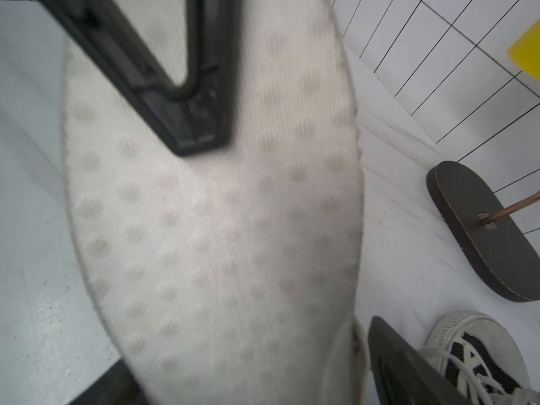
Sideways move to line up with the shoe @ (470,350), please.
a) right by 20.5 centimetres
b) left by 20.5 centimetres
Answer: a
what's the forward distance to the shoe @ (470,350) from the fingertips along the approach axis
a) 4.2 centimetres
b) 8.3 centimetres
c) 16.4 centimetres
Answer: b
